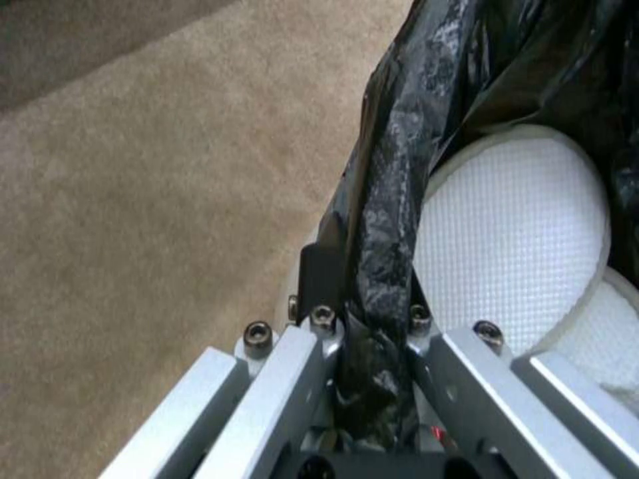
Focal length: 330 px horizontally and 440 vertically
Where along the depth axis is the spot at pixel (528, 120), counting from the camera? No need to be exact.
19 centimetres, roughly.

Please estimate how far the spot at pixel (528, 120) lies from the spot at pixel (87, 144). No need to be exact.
Straight line: 50 centimetres.

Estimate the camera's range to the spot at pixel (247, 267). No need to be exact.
It's about 46 centimetres away.

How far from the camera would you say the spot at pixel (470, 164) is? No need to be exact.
Estimated at 19 centimetres.

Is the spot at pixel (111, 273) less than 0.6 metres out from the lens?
Yes

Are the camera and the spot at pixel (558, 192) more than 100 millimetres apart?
Yes

